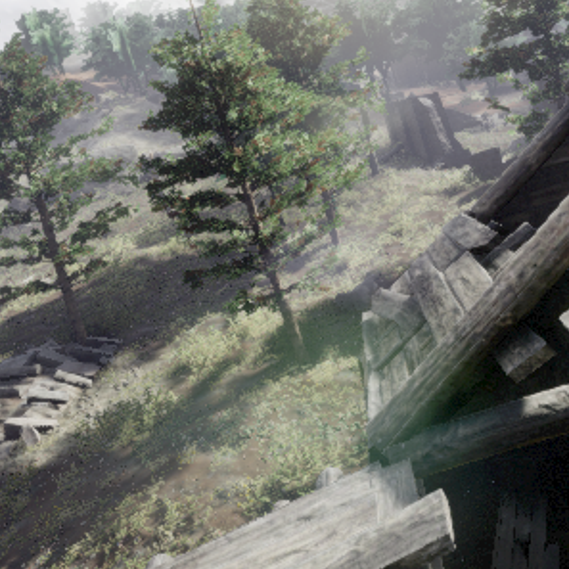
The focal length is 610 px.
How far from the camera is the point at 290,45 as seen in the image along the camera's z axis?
24756mm

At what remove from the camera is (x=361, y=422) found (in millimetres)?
14075

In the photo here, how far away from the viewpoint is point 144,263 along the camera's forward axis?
30.3 metres

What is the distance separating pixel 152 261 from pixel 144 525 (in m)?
18.7

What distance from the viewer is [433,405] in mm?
5948

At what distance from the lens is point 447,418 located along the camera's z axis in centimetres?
631

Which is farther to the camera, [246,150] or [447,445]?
[246,150]

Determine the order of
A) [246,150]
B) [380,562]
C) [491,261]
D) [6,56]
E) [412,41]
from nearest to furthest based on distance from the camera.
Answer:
1. [380,562]
2. [491,261]
3. [246,150]
4. [6,56]
5. [412,41]

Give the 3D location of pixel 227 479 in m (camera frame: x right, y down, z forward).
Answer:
(-1.07, 3.77, 13.32)

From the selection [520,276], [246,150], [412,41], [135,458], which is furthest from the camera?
[412,41]

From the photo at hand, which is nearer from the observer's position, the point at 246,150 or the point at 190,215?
the point at 246,150

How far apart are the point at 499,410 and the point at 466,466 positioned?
19.6 ft

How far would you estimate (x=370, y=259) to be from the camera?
2398 centimetres

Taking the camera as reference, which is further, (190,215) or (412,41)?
(412,41)

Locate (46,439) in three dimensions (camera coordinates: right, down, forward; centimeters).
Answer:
(-605, 381, 1755)

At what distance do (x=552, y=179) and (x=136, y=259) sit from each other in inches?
945

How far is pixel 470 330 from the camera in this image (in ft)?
19.0

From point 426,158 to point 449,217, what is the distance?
14965 mm

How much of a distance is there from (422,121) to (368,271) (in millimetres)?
20617

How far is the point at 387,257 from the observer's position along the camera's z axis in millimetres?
23716

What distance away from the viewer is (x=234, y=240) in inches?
672

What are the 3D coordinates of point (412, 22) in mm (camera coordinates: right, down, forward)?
(14535, -29766, 64501)

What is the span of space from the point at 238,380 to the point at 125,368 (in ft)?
15.2
